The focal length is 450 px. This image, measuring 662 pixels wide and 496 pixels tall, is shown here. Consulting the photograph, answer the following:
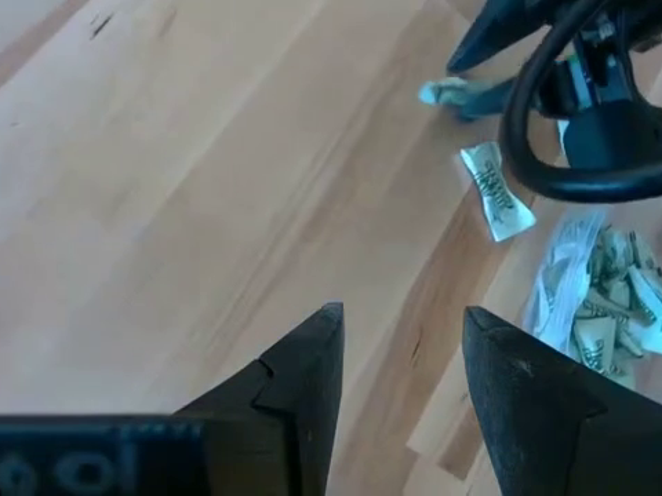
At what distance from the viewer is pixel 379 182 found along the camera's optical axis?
0.855ft

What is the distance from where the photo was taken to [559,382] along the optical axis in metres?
0.07

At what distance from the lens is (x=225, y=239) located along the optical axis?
0.775ft

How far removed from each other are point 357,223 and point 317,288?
43 mm

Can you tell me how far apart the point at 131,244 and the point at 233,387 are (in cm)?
17.9

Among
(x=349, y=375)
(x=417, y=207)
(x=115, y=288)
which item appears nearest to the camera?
(x=115, y=288)

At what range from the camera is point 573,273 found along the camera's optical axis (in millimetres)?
252

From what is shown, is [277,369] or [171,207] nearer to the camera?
[277,369]

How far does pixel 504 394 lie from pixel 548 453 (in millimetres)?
16

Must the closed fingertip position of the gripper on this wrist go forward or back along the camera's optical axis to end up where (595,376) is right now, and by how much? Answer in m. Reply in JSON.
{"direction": "back", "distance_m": 0.041}

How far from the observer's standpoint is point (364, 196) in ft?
0.84

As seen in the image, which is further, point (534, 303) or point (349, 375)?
point (534, 303)

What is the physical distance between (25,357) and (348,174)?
17.9 cm

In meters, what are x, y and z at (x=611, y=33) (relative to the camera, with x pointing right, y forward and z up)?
(0.126, 0.189, 0.096)

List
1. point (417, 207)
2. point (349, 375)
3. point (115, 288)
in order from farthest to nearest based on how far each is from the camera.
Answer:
point (417, 207)
point (349, 375)
point (115, 288)

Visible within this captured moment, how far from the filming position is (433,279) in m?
0.26

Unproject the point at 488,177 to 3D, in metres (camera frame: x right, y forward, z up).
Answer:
(0.098, 0.271, 0.044)

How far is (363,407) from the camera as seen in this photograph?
9.55 inches

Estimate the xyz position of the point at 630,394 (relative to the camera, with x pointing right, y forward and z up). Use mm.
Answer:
(44, 61, -22)

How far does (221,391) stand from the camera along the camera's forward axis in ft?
0.22

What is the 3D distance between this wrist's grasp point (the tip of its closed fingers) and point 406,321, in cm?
15.0

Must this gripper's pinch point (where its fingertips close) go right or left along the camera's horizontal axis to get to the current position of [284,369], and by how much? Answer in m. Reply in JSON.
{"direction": "left", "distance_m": 0.027}

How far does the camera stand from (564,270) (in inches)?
10.15

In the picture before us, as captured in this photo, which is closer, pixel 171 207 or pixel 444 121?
pixel 171 207

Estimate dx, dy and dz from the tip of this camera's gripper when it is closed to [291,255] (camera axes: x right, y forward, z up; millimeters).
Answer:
(-40, 135, 16)

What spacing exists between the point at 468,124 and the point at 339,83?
0.09 metres

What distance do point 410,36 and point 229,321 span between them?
0.20m
